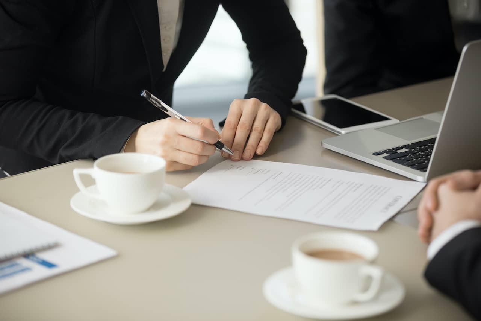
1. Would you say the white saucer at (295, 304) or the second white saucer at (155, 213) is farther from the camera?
It would be the second white saucer.
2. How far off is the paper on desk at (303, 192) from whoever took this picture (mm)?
That's 1015 mm.
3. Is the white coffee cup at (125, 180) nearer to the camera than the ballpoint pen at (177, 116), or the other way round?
Should be the white coffee cup.
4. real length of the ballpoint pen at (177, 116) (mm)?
It's 162 mm long.
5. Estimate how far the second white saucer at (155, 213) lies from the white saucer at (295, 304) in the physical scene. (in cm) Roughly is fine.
Estimated: 25 cm.
